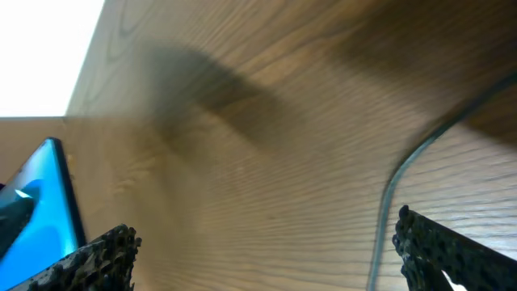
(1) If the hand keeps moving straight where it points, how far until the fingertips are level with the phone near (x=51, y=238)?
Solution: About 40 millimeters
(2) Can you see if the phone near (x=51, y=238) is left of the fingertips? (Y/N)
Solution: Y
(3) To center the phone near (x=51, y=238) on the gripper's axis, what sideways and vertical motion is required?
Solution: Left: 117 millimeters and down: 39 millimeters
